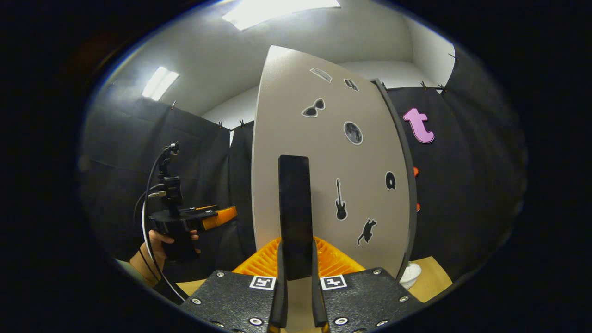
### Depth estimate for the stickered door located at x=324, y=153, please.
(A) 16.0 cm (B) 22.5 cm
(A) 16.0 cm

### From this vantage point, how far off is the point at x=220, y=80?
(A) 79.1 cm (B) 151.8 cm (C) 291.1 cm (D) 558.3 cm
(B) 151.8 cm

### I want the depth gap: how far behind the point at x=285, y=215 is the point at x=194, y=79?
(A) 118.5 cm (B) 225.7 cm
(A) 118.5 cm

### What's the distance between the point at x=194, y=79 and the stickered door located at x=324, y=153?
(A) 231.0 cm (B) 63.5 cm (C) 121.1 cm (D) 33.3 cm
(A) 231.0 cm

### I want to know how far the point at x=240, y=240 is from the camera.
(A) 70.3 cm (B) 108.4 cm
(A) 70.3 cm

### How far does the camera sit from the point at x=307, y=126?
(A) 15.9 cm (B) 10.5 cm
(A) 15.9 cm

